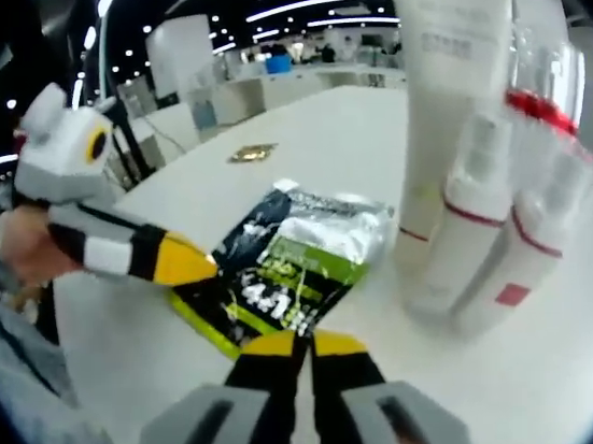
> How far from the camera would you say pixel [265, 319] is?
1) 19 cm
2) 13 cm
2) 13 cm
> Seen from the camera, which is farther off, pixel [181, 99] or pixel [389, 289]?
1) pixel [389, 289]
2) pixel [181, 99]
2) pixel [181, 99]
> So how far away from us is pixel [348, 287] in this picture?
1) 74 cm
2) 43 cm
3) 24 cm
4) 14 cm
4) 14 cm
> what is distance of pixel [208, 360] to the camera
1) 11 cm
2) 18 cm
1) 11 cm
> whats closer to the camera pixel [270, 224] or pixel [445, 333]
1) pixel [270, 224]
2) pixel [445, 333]
2) pixel [445, 333]
